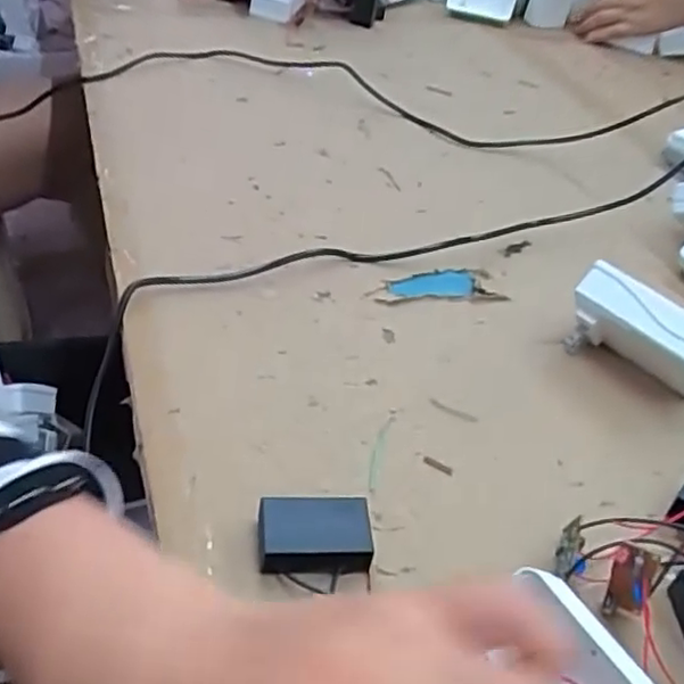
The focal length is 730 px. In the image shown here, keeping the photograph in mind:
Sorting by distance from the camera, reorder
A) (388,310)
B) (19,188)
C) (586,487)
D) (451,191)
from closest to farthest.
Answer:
(586,487) → (388,310) → (451,191) → (19,188)

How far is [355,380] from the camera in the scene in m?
0.419

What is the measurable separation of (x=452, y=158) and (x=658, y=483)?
0.382 metres

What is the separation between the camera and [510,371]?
437 mm

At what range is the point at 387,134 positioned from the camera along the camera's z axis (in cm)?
70.3

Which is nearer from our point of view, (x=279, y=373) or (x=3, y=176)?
(x=279, y=373)

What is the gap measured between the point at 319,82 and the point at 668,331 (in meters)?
0.483

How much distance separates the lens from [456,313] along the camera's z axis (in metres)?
0.480

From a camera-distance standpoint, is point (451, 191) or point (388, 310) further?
point (451, 191)

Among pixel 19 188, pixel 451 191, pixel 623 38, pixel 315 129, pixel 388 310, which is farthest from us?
pixel 19 188

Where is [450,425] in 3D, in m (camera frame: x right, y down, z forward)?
(0.060, 0.046, 0.401)

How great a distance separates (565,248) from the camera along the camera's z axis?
575 mm

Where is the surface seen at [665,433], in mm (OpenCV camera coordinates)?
(184, 52, 417)

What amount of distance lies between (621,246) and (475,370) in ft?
0.723

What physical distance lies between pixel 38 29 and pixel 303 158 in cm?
113.3

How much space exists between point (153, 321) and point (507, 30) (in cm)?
77.7

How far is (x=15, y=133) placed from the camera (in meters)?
0.996

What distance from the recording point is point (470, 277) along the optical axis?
51.6 centimetres

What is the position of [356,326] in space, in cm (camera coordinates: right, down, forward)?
(0.9, -1.0, 45.9)

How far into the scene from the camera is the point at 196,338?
1.404 feet

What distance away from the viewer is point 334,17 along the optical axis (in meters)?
0.939

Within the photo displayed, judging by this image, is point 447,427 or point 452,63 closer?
point 447,427

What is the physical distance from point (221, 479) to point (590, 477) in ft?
0.632
